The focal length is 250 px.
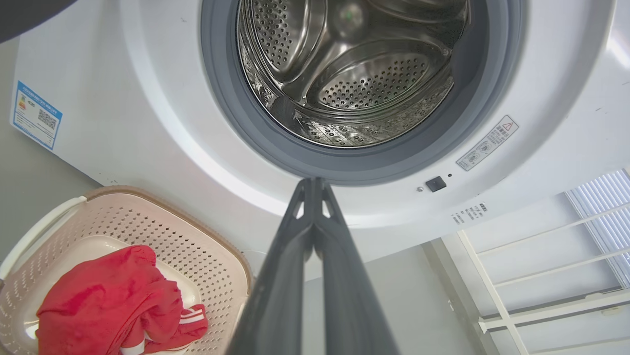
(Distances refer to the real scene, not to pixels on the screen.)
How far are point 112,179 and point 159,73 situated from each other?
23.3cm

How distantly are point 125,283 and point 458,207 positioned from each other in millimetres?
469

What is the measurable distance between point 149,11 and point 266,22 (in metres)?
0.40

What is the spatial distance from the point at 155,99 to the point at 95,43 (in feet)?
0.27

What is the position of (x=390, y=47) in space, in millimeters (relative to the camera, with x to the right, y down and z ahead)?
(182, -316, 598)

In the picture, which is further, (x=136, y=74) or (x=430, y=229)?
(x=430, y=229)

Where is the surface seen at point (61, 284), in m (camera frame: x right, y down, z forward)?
(-0.335, 0.141, 0.321)

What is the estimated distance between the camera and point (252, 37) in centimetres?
62.9

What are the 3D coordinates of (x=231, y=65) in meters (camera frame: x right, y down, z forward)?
(-0.107, -0.142, 0.316)

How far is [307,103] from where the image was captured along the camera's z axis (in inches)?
28.33

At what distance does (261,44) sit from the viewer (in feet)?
2.09

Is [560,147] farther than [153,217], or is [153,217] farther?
[153,217]

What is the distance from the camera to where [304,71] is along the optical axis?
0.67 metres

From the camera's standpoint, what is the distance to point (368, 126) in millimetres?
685

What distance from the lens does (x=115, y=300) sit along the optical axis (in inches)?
12.05

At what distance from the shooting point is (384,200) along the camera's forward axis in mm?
400

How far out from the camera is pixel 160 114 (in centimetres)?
33.0

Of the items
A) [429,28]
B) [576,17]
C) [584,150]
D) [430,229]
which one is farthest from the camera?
[429,28]

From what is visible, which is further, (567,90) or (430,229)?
(430,229)

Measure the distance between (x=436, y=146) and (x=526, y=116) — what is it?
4.06 inches

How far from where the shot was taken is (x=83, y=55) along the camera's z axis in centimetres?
28.6

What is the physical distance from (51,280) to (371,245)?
503mm

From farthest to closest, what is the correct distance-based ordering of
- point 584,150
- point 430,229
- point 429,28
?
point 429,28, point 430,229, point 584,150
